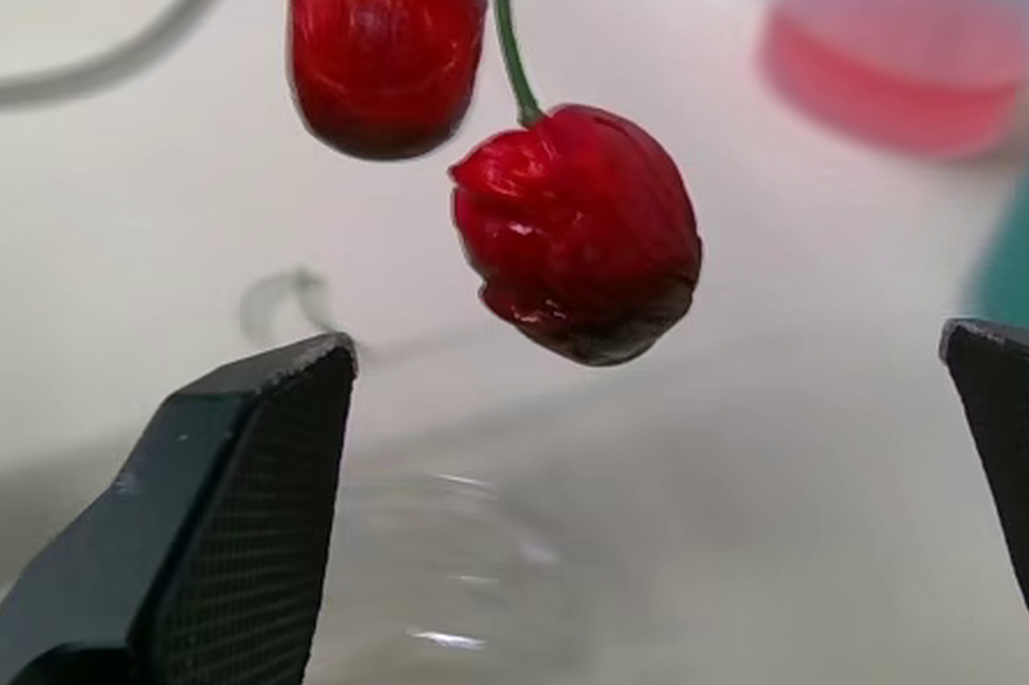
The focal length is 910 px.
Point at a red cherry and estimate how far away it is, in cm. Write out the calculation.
Position in the image: (384, 28)
Opposite edges: (290, 42), (475, 72)
Size in pixels = sqrt((475 - 290)**2 + (72 - 42)**2) = 187 px
Physical size ~ 2.4 cm
Distance from the camera = focal length * physical size / size in pixels = 910 * 2.4 / 187 = 11.7 cm
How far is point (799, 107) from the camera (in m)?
0.587
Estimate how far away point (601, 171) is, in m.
0.105
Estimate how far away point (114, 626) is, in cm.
5.7
